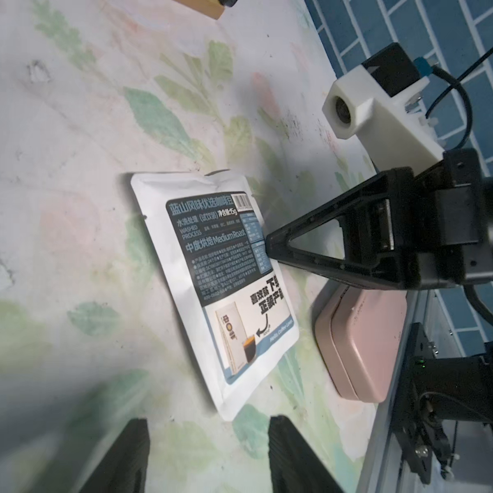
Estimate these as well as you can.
Let me know the length of the bag.
Options: 4.2 centimetres | 20.7 centimetres | 7.2 centimetres | 12.2 centimetres
12.2 centimetres
What's the range from the camera to the bag?
Options: 4.8 centimetres | 16.0 centimetres | 8.8 centimetres | 2.7 centimetres
16.0 centimetres
